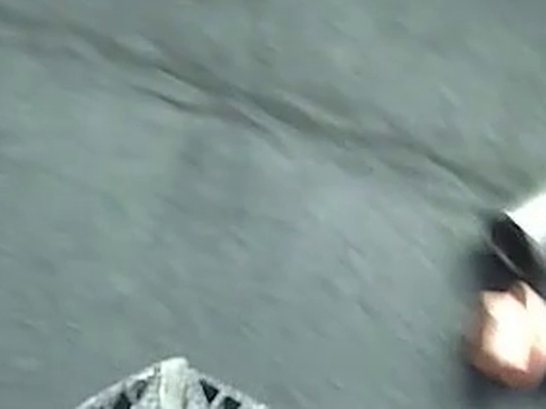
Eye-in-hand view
What distance separates point x=506, y=301 from the camera? Tell me briefly.
=> Looks like 17.2 centimeters.
What distance separates point x=371, y=209 from the camera? Tell me briefly.
=> Looks like 19.4 centimeters.
What distance separates point x=99, y=149 from the camera? Tell me briefly.
=> Looks like 20.0 centimeters.
What distance separates point x=255, y=307 from the camera? Tell me briefly.
=> Looks like 18.3 centimeters.
What distance separates point x=417, y=249 from the camera? Tell me briefly.
=> Looks like 19.0 centimeters.
What distance separates point x=440, y=377 from the camera? Tell me briefly.
=> Looks like 17.7 centimeters.
Camera-to-point x=276, y=41 range? Answer in a sentence.
=> Its depth is about 21.5 centimeters.
